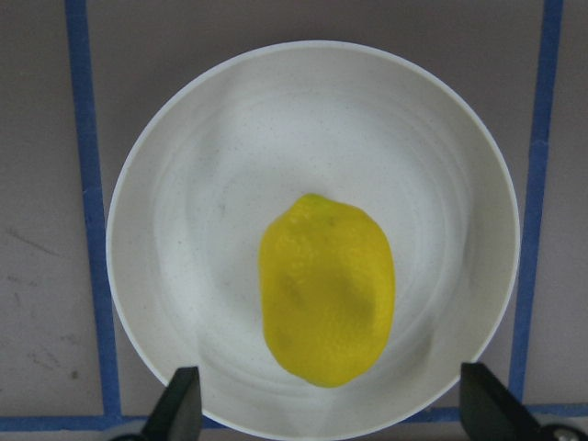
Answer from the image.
| est. distance the surface at (x=152, y=385) to the surface at (x=320, y=94) | 185 mm. |
| depth gap the surface at (x=53, y=315) vs the surface at (x=197, y=384) | 89 mm. |
| direct distance the surface at (x=53, y=315)–the surface at (x=268, y=152) | 147 mm. |
| estimated depth of the surface at (x=268, y=152) | 217 mm. |
